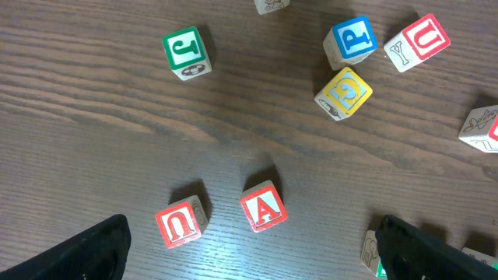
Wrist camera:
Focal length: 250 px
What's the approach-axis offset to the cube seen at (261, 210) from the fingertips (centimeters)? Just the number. 8.3
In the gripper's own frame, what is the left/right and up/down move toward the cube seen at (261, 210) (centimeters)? 0.9 right, 6.4 down
